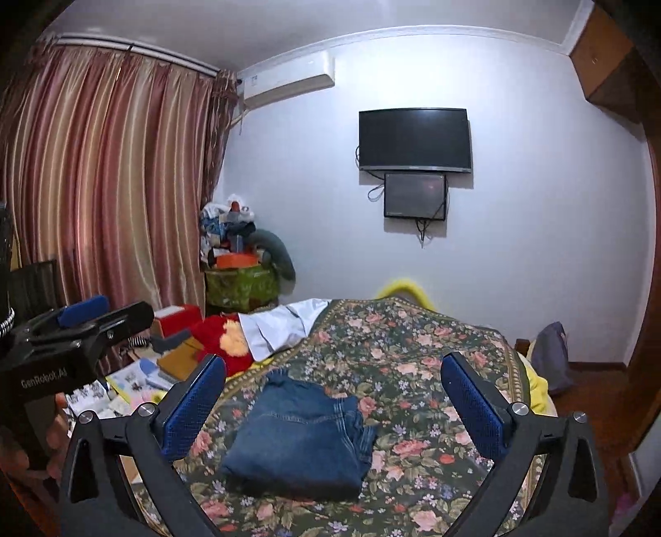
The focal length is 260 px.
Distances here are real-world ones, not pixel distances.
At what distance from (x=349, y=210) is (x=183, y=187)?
4.381 feet

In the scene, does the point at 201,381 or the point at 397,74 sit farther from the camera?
the point at 397,74

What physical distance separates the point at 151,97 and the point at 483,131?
7.993 feet

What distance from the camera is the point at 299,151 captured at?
1.862m

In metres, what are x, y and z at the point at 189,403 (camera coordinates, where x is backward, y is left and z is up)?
(-0.073, 0.052, -0.049)

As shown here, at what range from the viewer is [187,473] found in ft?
0.995

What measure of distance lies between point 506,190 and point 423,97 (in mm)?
835

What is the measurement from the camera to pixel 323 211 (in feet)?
6.111

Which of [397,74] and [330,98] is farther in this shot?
[330,98]

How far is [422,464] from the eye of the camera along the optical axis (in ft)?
1.047

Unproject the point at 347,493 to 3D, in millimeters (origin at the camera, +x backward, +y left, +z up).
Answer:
(-269, -24, -334)

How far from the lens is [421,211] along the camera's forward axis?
149.5 cm

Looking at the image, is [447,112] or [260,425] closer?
[260,425]

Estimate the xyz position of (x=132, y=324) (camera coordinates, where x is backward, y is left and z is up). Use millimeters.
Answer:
(-117, 120, -32)

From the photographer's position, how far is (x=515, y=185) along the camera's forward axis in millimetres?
1252

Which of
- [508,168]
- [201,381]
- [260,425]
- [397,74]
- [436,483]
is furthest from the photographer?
[397,74]

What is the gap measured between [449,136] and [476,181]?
33.4 cm

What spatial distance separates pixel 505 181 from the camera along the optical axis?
127.8 centimetres

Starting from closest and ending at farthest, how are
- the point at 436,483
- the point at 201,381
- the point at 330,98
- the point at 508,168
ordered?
1. the point at 201,381
2. the point at 436,483
3. the point at 508,168
4. the point at 330,98

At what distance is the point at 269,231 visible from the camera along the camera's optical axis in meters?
1.890

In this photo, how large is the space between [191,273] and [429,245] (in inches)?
69.29

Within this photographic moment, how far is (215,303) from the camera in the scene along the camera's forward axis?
1.845 m

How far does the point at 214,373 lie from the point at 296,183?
196.5 centimetres
